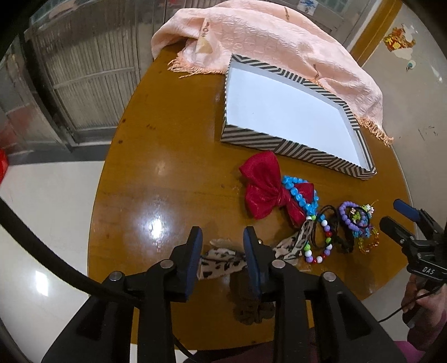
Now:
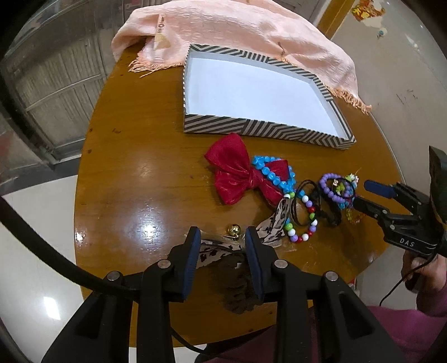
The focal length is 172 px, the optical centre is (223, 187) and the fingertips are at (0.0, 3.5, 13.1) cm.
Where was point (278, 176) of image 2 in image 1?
[304, 198]
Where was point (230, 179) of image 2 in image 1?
[260, 195]
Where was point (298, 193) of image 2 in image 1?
[319, 217]
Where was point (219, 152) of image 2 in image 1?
[254, 166]
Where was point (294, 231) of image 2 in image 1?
[310, 253]
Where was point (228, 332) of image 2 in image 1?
[232, 342]
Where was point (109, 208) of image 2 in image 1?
[133, 203]
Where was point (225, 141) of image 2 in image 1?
[261, 157]
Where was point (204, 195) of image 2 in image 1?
[233, 205]
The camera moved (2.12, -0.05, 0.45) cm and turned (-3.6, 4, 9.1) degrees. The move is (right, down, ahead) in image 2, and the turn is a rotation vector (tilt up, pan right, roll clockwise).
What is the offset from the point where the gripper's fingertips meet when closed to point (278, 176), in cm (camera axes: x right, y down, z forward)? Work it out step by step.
In image 1: (304, 198)
Lens distortion: too large to triangulate
Depth ≈ 20.3 cm
Right of the camera = (x - centre x) * depth / focal length = (278 - 223) * 20.3 / 172 = 6.5 cm
Down from the camera = (y - centre y) * depth / focal length = (176 - 187) * 20.3 / 172 = -1.3 cm
From the fingertips = (right, down, depth) - fingertips = (6.5, -1.3, 20.3) - (0.0, 3.5, 13.1) = (6.5, -4.8, 7.2) cm
Would closing now pinch that exact spot? no
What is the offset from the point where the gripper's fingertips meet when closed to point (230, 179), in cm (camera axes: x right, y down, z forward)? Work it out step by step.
In image 1: (260, 195)
Lens distortion: small
Without the rotation = (260, 195) rotated by (3.6, -4, -9.1) degrees = (248, 179)
Disparity in x = 248 - 230 = 18 px
Pixels from centre = 248 - 223 = 25 px
Depth = (focal length * move right - pixels from centre * move ahead) / disparity = (172 * 2.12 - 25 * 0.45) / 18 = (364.64 - 11.25) / 18 = 353.39 / 18 = 19.6 cm
Right of the camera = (x - centre x) * depth / focal length = (230 - 223) * 19.6 / 172 = 0.8 cm
Down from the camera = (y - centre y) * depth / focal length = (179 - 187) * 19.6 / 172 = -0.9 cm
From the fingertips = (right, down, depth) - fingertips = (0.8, -0.9, 19.6) - (0.0, 3.5, 13.1) = (0.8, -4.4, 6.5) cm
Would closing now pinch that exact spot? no
